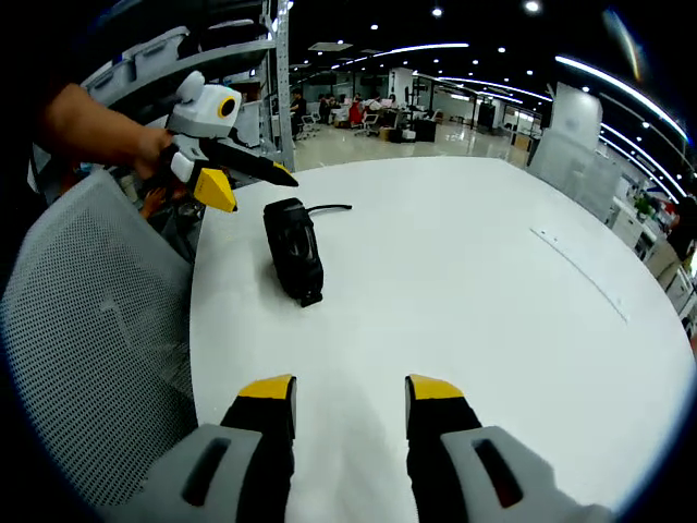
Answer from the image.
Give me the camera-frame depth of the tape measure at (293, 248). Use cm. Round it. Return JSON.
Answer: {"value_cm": 22}
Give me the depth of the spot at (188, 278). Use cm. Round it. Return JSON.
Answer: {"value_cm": 27}
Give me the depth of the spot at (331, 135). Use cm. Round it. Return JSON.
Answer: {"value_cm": 440}
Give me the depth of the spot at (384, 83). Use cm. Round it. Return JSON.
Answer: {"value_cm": 471}
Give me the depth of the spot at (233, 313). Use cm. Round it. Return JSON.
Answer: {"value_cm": 22}
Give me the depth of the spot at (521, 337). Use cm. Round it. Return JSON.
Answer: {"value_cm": 19}
